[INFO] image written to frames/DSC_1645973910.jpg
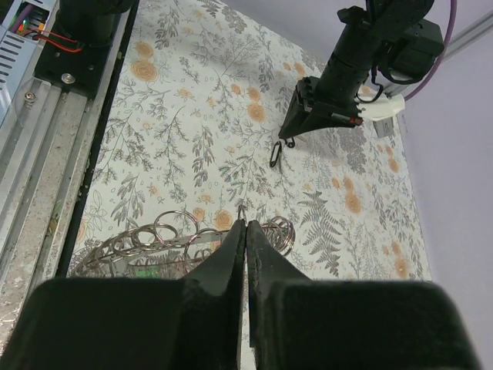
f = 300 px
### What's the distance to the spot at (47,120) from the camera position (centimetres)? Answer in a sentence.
The range from the camera to the spot at (47,120) is 35.6 cm.

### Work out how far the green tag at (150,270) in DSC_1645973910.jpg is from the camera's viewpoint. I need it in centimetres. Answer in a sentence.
The depth of the green tag at (150,270) in DSC_1645973910.jpg is 36.0 cm.

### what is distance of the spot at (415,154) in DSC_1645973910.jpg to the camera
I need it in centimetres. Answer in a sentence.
Measured from the camera, the spot at (415,154) in DSC_1645973910.jpg is 79.8 cm away.

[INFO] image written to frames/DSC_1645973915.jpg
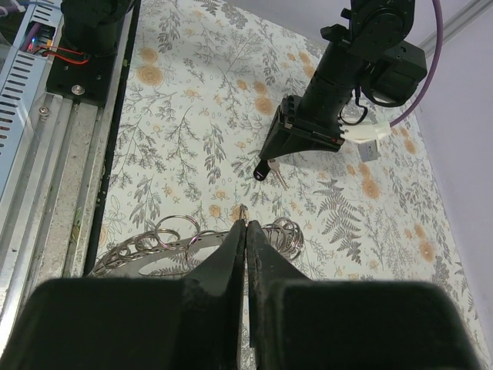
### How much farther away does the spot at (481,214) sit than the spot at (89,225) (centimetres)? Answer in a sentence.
The distance from the camera to the spot at (481,214) exceeds that to the spot at (89,225) by 29.7 cm.

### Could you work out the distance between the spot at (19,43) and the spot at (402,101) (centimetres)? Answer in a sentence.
The segment joining the spot at (19,43) and the spot at (402,101) has a length of 50.4 cm.

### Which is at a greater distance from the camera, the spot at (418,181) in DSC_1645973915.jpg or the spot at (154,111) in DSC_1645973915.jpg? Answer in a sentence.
Of the pair the spot at (418,181) in DSC_1645973915.jpg and the spot at (154,111) in DSC_1645973915.jpg, the one farther out is the spot at (418,181) in DSC_1645973915.jpg.

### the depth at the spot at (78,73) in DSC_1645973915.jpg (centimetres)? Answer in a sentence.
In camera coordinates, the spot at (78,73) in DSC_1645973915.jpg has a depth of 39.9 cm.

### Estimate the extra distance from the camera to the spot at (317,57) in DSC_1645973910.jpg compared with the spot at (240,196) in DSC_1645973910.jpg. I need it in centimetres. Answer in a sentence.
The range offset of the spot at (317,57) in DSC_1645973910.jpg beyond the spot at (240,196) in DSC_1645973910.jpg is 26.4 cm.

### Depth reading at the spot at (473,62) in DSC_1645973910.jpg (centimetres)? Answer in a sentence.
The spot at (473,62) in DSC_1645973910.jpg is at a depth of 71.9 cm.

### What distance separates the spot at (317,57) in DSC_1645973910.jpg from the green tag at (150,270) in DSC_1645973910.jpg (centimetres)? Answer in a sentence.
The real-world distance between the spot at (317,57) in DSC_1645973910.jpg and the green tag at (150,270) in DSC_1645973910.jpg is approximately 62.6 cm.

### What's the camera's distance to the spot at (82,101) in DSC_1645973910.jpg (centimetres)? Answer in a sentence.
From where the picture was taken, the spot at (82,101) in DSC_1645973910.jpg is about 38.8 cm away.

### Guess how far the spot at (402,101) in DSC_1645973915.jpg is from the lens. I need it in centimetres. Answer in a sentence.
The spot at (402,101) in DSC_1645973915.jpg appears at a camera distance of 38.8 cm.

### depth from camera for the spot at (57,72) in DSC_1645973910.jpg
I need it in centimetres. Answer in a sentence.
The camera's distance to the spot at (57,72) in DSC_1645973910.jpg comes out to 37.5 cm.

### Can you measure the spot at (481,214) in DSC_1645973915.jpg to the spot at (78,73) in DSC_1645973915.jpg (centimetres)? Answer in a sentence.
The distance from the spot at (481,214) in DSC_1645973915.jpg to the spot at (78,73) in DSC_1645973915.jpg is 79.5 cm.

